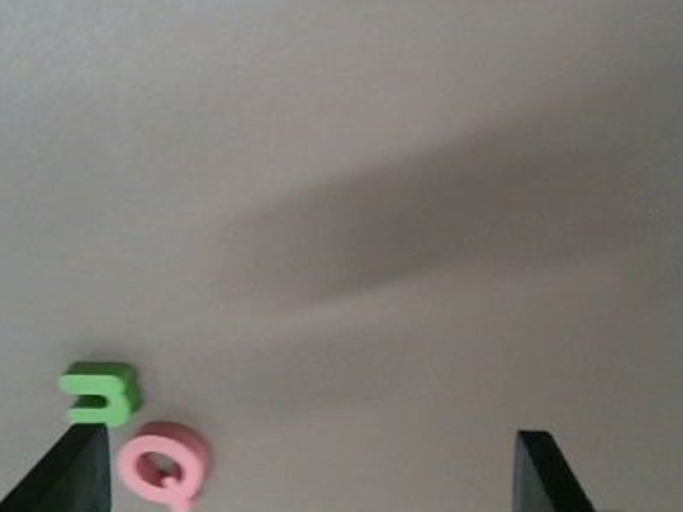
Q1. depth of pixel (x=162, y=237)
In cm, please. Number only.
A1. 23.0

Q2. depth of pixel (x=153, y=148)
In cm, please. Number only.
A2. 21.6

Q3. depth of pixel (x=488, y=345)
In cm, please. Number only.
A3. 23.6

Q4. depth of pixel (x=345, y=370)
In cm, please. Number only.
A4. 24.7

